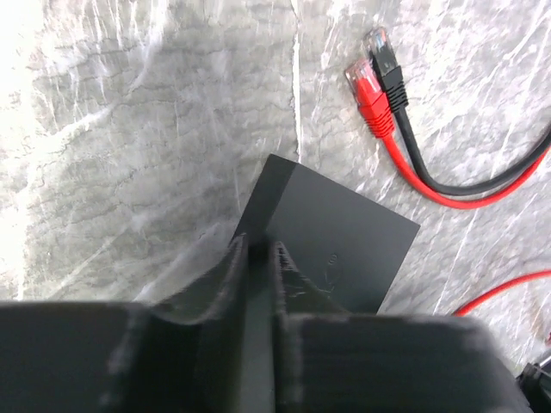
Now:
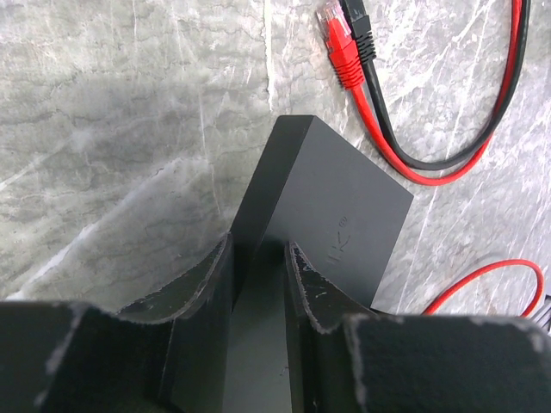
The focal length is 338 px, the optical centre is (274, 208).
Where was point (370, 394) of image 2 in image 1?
on the gripper
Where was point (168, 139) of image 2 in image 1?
[208, 209]
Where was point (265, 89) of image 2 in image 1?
[295, 151]
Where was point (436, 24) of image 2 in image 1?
[484, 47]
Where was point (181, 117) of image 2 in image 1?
[218, 190]
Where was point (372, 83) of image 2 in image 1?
[404, 128]
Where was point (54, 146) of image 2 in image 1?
[119, 230]
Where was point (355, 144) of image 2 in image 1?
[387, 181]
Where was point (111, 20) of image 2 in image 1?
[158, 124]
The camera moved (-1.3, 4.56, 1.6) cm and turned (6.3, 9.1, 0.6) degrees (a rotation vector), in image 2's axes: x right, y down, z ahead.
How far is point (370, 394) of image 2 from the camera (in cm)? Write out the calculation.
In image 1: it moves with the camera, so can't triangulate
Estimated depth: about 3.0 cm
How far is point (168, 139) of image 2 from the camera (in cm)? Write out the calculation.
In image 1: (208, 209)
Lens distortion: small
Corrected for the turn = (208, 209) rotated by (-6.3, -9.1, -0.6) degrees = (149, 248)
Disparity in y = 248 - 139 = 109 px
Pixels from centre = 248 - 208 = 40 px
Depth = (focal length * move down - pixels from centre * move ahead) / disparity = (338 * 4.56 - 40 * 1.6) / 109 = (1541.28 - 64) / 109 = 1477.28 / 109 = 13.6 cm
